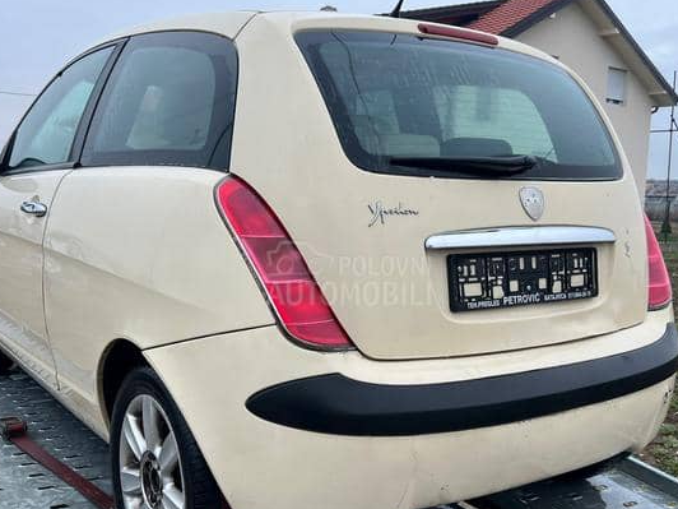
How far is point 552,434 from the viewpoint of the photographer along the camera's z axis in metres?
1.96

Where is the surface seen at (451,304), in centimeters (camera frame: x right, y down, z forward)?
(29, 13, 191)

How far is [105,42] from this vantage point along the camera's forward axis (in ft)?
9.84

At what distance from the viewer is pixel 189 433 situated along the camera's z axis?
74.9 inches

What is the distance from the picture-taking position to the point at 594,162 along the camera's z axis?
7.72ft

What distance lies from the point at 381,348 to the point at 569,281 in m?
0.68

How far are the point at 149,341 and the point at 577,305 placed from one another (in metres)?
1.22

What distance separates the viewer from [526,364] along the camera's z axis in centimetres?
197

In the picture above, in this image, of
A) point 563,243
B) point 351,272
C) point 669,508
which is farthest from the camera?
point 669,508

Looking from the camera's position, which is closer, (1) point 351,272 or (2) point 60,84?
(1) point 351,272

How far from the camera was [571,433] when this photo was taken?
6.56 ft

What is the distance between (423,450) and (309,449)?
27cm

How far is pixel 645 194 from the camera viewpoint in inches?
1115

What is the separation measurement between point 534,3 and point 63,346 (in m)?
19.4

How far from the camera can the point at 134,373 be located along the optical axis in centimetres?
218

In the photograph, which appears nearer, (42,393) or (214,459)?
(214,459)

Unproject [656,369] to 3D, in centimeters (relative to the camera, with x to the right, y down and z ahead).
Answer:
(95, 34, 222)

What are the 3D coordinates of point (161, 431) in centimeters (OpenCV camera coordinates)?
(-50, 50, 210)

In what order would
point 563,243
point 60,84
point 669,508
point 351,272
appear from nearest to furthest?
1. point 351,272
2. point 563,243
3. point 669,508
4. point 60,84

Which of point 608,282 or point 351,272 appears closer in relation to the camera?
point 351,272

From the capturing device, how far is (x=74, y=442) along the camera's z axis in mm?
3145

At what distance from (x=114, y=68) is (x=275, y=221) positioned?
132cm

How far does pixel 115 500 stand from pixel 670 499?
1917 millimetres
